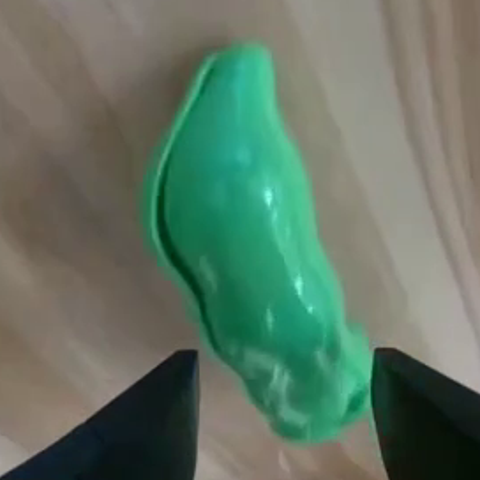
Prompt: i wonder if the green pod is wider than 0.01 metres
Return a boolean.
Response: true

